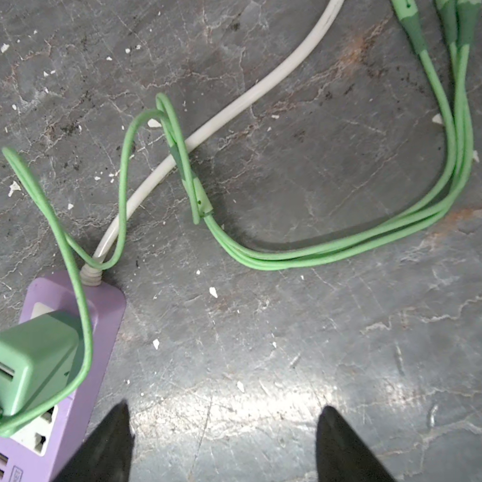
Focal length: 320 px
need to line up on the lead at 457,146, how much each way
121 mm right, 51 mm up
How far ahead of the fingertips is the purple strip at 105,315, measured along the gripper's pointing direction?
approx. 91 mm
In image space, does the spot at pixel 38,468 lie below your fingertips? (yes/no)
yes
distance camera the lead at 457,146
approx. 165 mm
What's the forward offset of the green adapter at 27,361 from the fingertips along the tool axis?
approx. 41 mm
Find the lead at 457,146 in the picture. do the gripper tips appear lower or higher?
lower
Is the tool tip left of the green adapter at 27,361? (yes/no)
no
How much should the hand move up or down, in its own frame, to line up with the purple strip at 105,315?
40 mm down
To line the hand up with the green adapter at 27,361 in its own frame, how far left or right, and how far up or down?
85 mm left, 22 mm down
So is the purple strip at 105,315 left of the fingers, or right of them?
left
